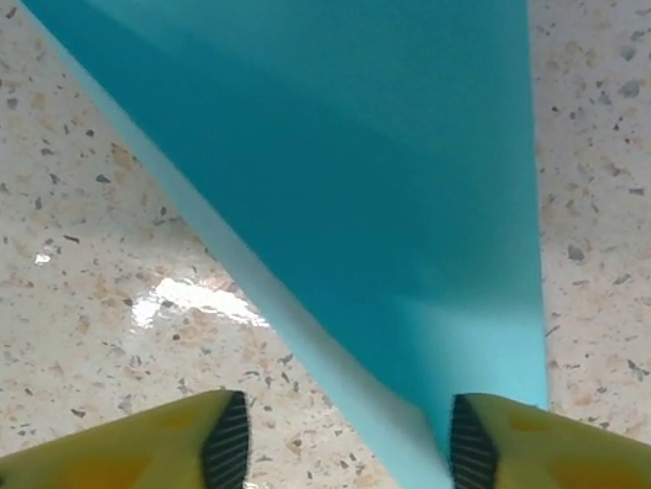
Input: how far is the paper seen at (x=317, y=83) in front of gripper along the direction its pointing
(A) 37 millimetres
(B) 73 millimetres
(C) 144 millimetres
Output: A
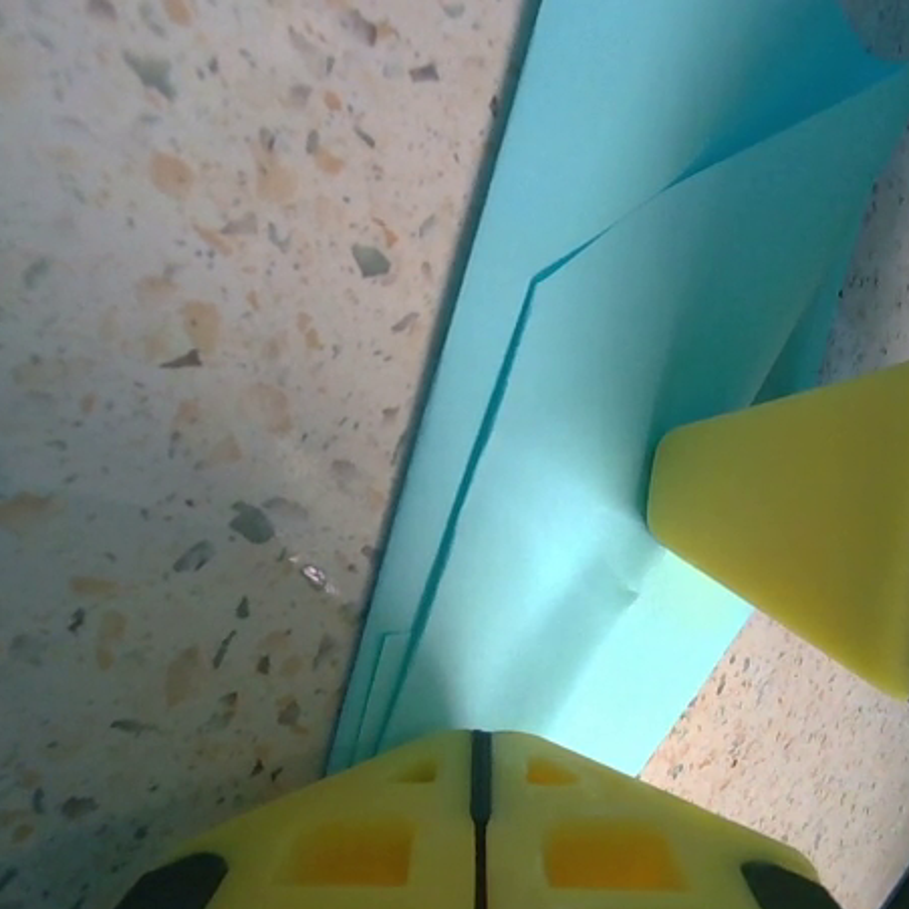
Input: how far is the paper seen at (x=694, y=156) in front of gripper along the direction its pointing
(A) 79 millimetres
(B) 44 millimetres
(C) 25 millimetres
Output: B
